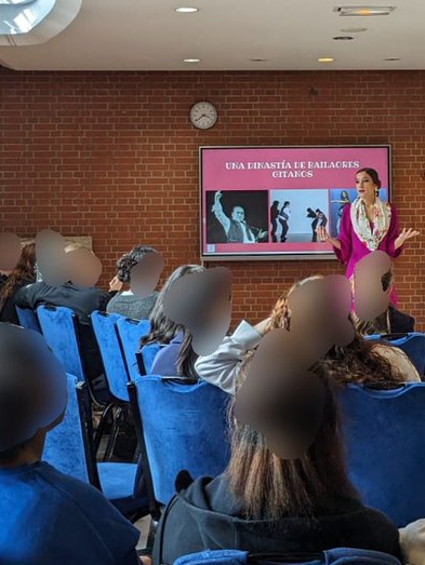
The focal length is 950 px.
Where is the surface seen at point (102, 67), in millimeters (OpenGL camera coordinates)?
(-1138, 2214, -9682)

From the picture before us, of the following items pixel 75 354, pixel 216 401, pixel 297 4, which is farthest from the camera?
pixel 297 4

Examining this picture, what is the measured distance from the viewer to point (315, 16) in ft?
23.3

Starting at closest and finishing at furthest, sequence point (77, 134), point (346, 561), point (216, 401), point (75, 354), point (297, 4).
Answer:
point (346, 561), point (216, 401), point (75, 354), point (297, 4), point (77, 134)

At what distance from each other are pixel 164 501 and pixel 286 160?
278 inches

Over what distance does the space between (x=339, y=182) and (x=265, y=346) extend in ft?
27.0

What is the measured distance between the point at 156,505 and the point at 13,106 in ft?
23.8

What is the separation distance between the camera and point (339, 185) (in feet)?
33.1

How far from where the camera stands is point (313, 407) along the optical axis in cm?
176

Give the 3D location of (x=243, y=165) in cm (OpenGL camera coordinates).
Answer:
(33, 124, -1007)

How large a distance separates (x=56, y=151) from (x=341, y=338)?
7396 millimetres

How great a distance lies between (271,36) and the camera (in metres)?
7.99

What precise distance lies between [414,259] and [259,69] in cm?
265

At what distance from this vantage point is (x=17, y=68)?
377 inches

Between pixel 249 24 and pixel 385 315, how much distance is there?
3.66 m

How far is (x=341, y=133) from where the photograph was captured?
10168 mm

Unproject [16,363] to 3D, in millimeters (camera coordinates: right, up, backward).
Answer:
(-380, -154, -1906)

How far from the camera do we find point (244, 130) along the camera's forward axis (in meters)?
10.1

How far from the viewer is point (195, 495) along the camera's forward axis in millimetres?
1887

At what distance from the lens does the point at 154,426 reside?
3258 mm

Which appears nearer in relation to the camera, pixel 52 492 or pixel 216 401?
pixel 52 492

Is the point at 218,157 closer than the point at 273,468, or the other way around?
the point at 273,468

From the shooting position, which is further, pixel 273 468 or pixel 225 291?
pixel 225 291
